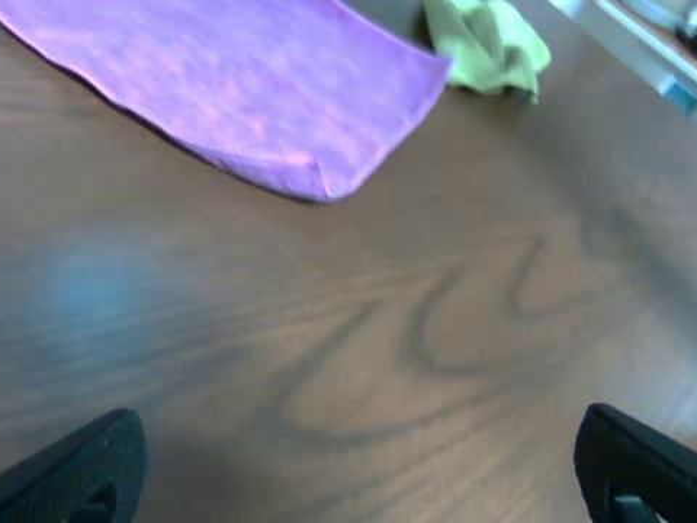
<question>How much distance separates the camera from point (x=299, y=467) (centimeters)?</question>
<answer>about 21.1 cm</answer>
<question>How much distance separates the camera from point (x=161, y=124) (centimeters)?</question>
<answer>about 30.1 cm</answer>
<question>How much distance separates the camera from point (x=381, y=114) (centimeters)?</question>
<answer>about 41.4 cm</answer>
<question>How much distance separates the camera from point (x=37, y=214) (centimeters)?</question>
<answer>about 23.5 cm</answer>
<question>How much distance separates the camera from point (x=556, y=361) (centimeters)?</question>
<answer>about 31.5 cm</answer>
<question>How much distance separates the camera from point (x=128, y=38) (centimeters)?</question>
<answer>about 34.2 cm</answer>
